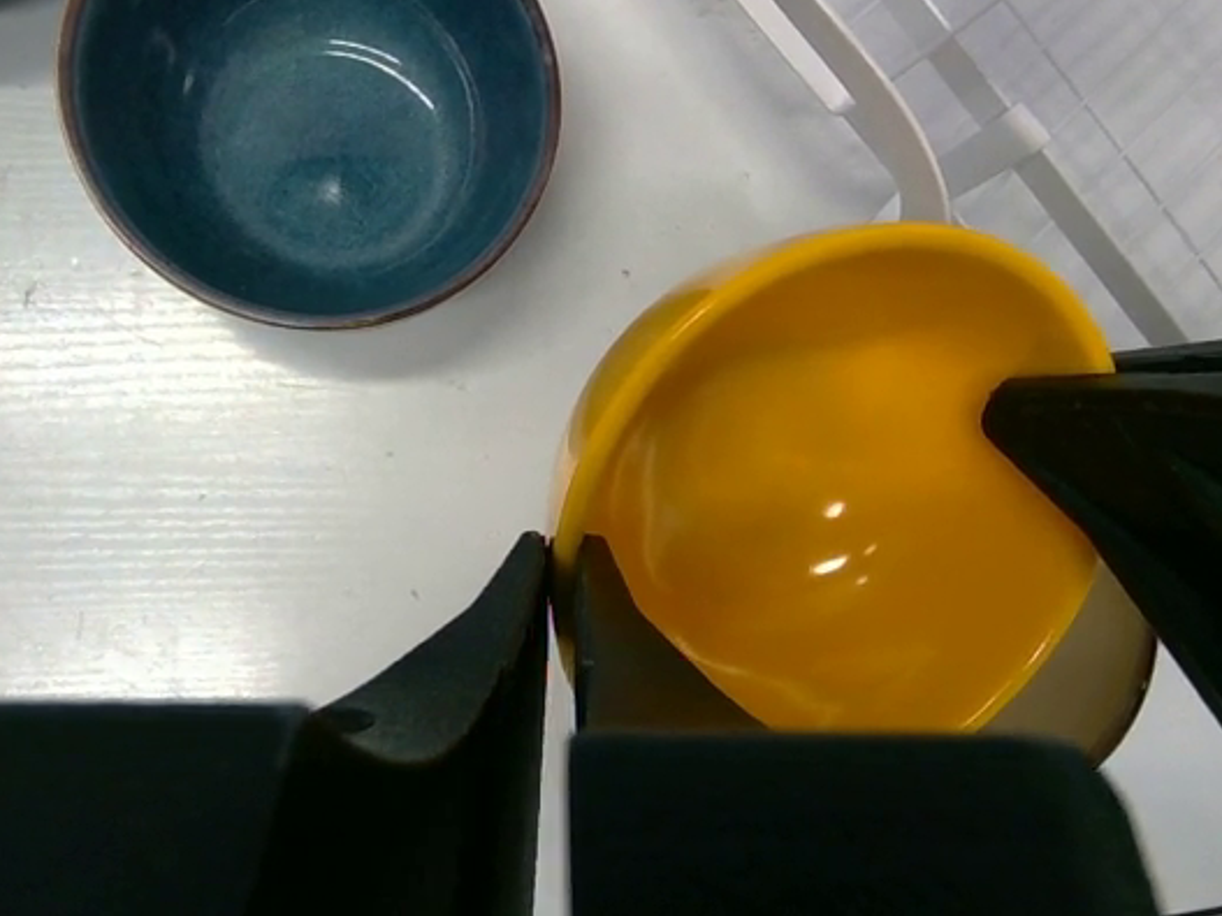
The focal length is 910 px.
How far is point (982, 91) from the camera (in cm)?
26.9
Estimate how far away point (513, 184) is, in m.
0.284
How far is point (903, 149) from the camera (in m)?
0.213
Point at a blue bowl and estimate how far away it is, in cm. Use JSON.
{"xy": [304, 103], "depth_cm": 31.3}
